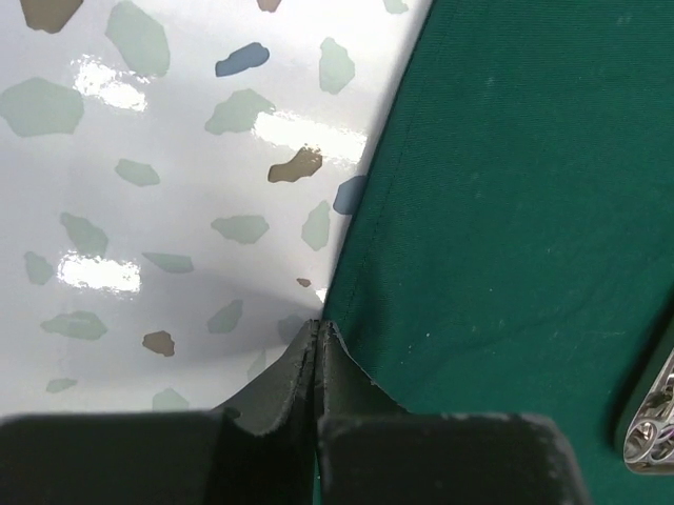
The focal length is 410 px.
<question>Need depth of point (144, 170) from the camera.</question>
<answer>11.9 centimeters.</answer>
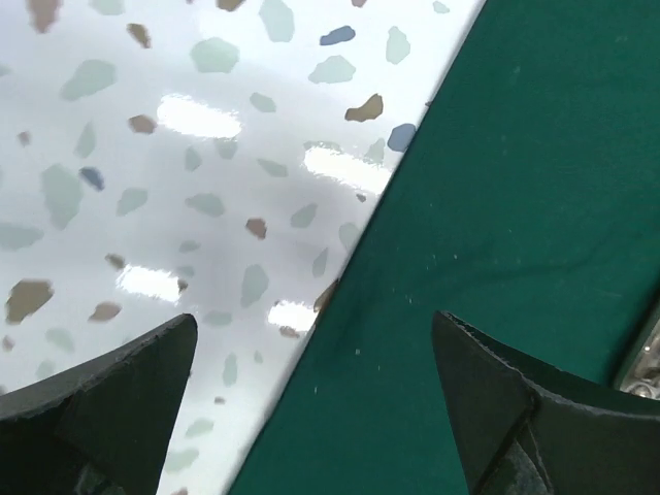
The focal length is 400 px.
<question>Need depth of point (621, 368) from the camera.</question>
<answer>24.8 centimeters.</answer>
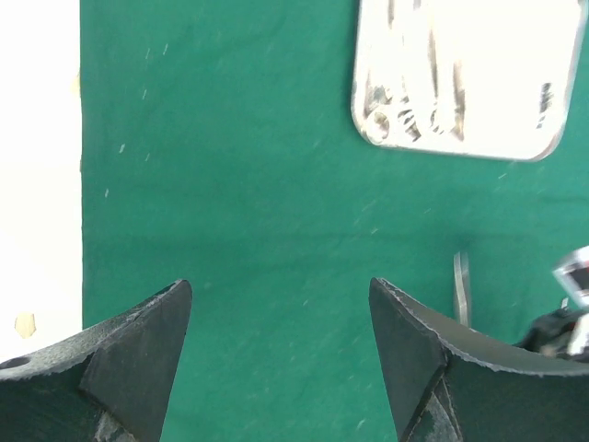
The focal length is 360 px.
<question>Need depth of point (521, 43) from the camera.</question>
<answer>34.1 centimeters.</answer>
